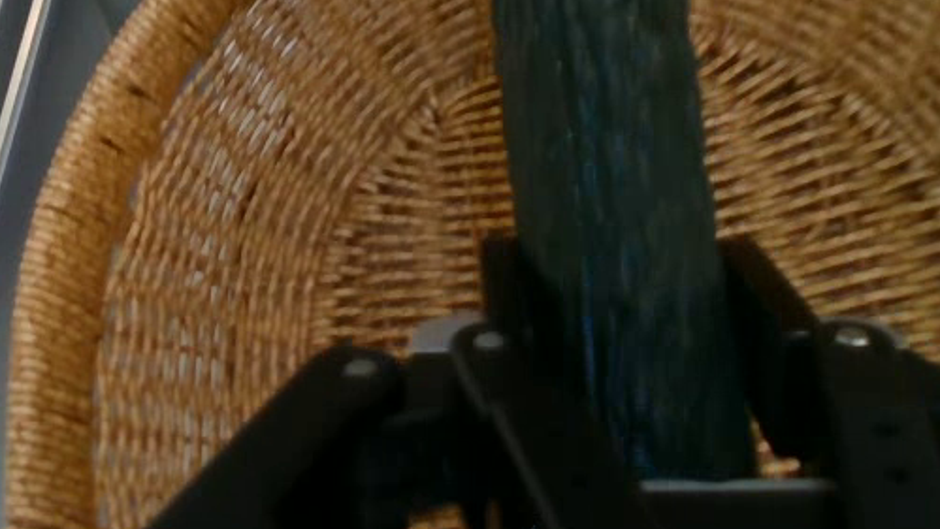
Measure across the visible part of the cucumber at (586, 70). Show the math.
Physical size ≈ 2.8 cm
Endpoints: (501, 82), (693, 56)
Size in pixels = √((693 − 501)² + (82 − 56)²) = 194 px
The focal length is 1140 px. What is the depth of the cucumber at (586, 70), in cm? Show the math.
Distance = focal length × physical size ÷ size in pixels = 1140 × 2.8 ÷ 194 = 16.5 cm
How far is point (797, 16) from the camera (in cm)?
29.5
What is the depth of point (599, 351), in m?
0.153
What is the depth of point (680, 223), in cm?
15.6
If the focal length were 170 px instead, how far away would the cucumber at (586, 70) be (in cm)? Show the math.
Distance = focal length × physical size ÷ size in pixels = 170 × 2.8 ÷ 194 = 2.5 cm
